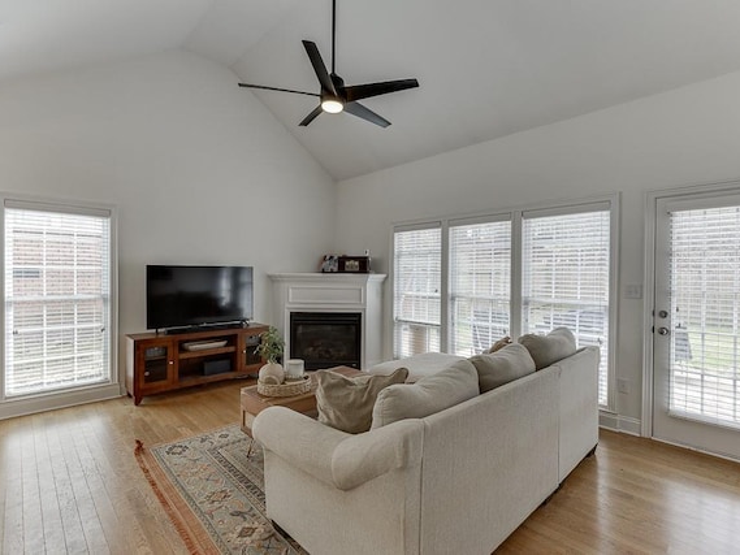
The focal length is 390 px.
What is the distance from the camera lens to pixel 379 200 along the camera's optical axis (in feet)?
18.3

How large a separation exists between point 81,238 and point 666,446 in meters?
5.75

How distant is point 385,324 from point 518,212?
2.41m

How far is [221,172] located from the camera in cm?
507

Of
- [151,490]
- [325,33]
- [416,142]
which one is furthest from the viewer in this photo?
[416,142]

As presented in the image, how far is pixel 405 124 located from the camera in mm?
4563

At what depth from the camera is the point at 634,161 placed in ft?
10.9

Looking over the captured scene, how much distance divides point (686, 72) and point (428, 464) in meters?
3.49

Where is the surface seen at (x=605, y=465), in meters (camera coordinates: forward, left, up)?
(2.84, -1.72, -1.38)

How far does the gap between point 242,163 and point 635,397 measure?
5127mm

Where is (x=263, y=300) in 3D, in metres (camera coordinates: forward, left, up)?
(5.49, 1.50, -0.33)

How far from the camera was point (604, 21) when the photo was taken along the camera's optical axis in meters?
2.85

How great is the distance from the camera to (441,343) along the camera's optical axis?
15.8 feet

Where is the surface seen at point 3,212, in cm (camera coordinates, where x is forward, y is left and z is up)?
(361, 337, 60)

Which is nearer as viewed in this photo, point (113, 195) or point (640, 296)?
point (640, 296)

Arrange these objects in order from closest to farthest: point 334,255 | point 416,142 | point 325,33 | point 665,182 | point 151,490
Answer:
point 151,490 → point 665,182 → point 325,33 → point 416,142 → point 334,255

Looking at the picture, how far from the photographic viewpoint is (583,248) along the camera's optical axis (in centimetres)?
362

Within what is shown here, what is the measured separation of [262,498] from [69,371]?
295 cm

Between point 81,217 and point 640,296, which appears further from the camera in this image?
point 81,217

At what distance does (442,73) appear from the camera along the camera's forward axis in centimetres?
380

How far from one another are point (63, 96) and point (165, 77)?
1086 mm

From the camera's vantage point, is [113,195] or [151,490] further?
[113,195]

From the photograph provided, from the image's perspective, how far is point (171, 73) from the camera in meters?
4.61
